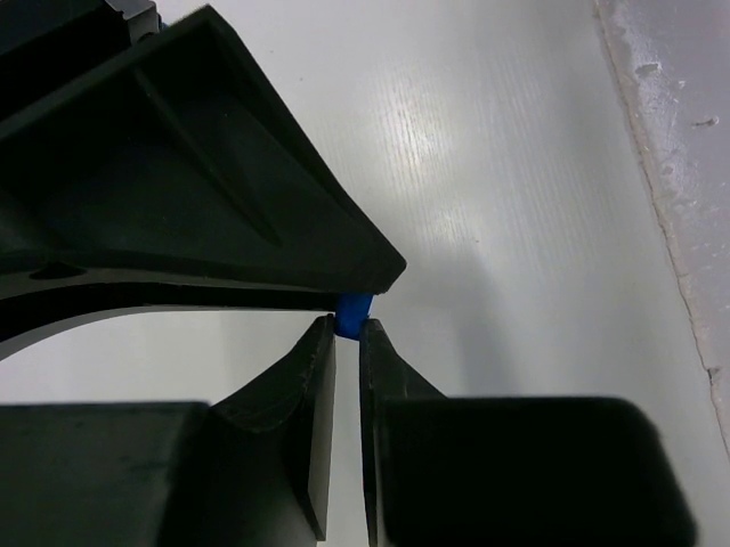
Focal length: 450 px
how much farther is point (543,348) compared to point (273,512) 0.261 m.
What's the camera's distance to point (264,39)? 0.403 m.
For this image, determine the depth of point (543,26). 0.333 m.
Next: depth of point (537,112) minus depth of point (100,74). 0.241 m.
What distance separates point (266,197) from the camera? 0.115 m.
